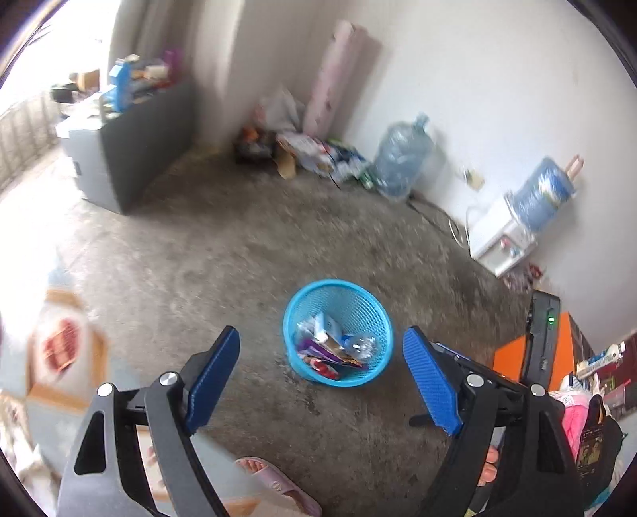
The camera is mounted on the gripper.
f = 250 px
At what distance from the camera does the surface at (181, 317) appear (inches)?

Around 22.8 inches

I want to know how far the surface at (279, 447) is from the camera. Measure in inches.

Around 18.5 inches

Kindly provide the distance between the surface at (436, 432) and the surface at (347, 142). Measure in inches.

Around 58.4 inches

